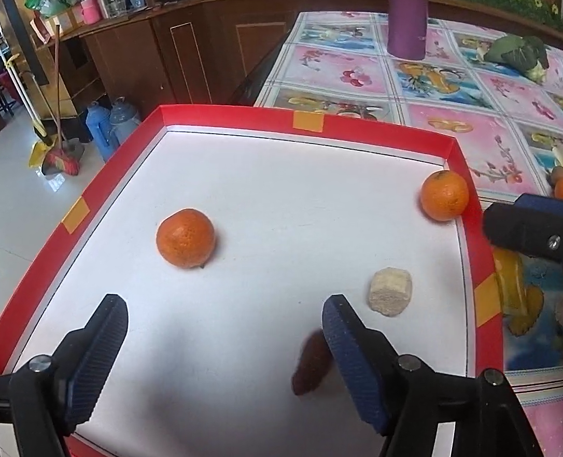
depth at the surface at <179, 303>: 0.17 m
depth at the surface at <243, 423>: 0.13 m
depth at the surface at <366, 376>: 0.08 m
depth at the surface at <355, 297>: 0.17 m
